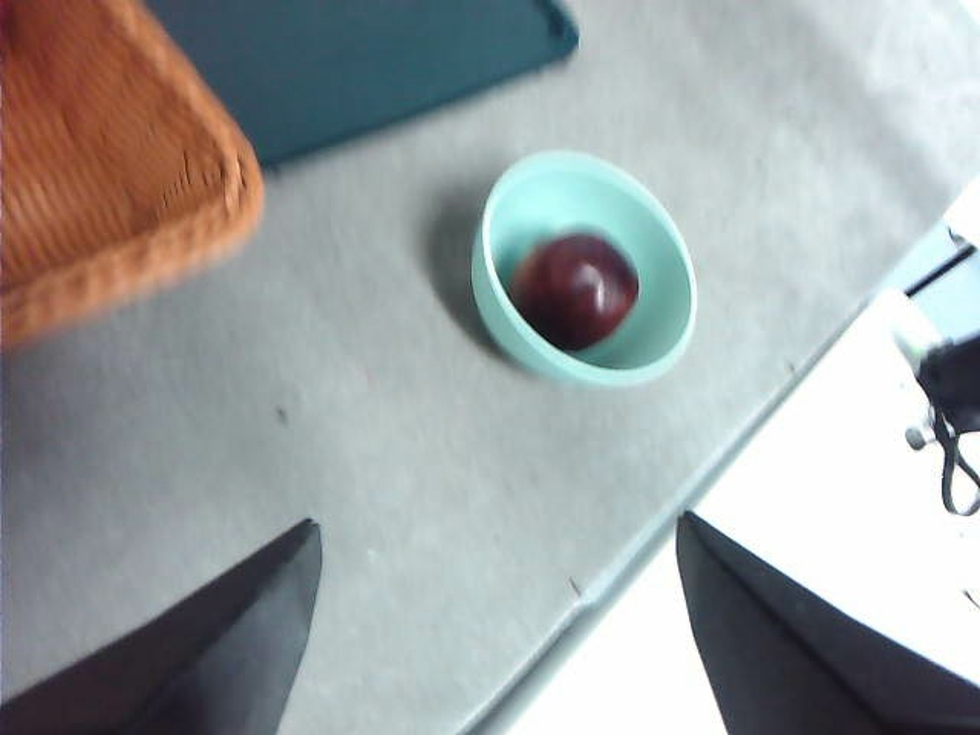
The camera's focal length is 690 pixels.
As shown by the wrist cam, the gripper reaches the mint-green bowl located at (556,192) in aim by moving up.
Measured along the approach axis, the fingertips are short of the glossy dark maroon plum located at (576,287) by 8.7 inches.
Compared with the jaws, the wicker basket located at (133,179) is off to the left.
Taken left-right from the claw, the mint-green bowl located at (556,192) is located 1.1 inches right.
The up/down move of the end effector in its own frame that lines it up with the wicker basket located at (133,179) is 1.7 inches up.
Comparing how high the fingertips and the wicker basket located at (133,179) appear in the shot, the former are lower.
